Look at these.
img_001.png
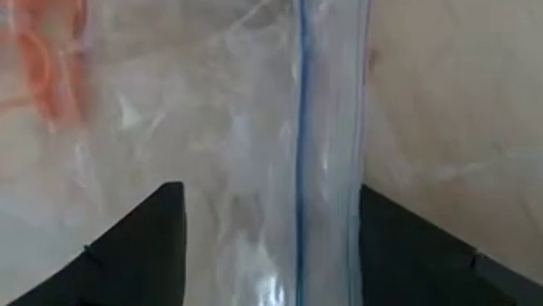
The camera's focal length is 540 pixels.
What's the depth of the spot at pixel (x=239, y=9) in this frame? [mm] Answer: approximately 128 millimeters
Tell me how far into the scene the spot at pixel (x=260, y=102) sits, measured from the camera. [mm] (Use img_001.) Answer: approximately 125 millimeters
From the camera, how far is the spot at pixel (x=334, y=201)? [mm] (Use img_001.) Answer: approximately 118 millimeters
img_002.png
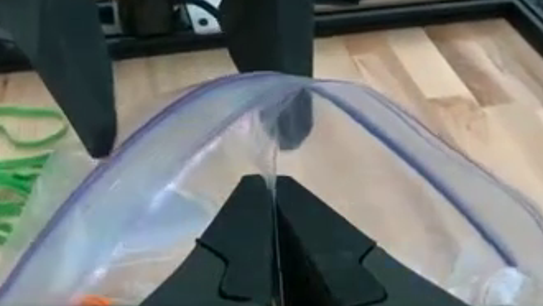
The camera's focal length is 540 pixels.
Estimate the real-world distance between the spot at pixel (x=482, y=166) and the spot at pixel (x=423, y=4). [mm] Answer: approximately 193 millimeters
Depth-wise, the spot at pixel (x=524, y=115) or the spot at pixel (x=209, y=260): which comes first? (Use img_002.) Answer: the spot at pixel (x=209, y=260)
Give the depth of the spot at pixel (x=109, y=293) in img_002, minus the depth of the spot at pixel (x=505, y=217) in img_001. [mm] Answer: 214 millimeters
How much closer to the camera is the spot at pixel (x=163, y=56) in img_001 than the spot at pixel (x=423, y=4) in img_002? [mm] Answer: 405 millimeters
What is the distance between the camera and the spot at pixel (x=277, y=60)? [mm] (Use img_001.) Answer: approximately 125 millimeters
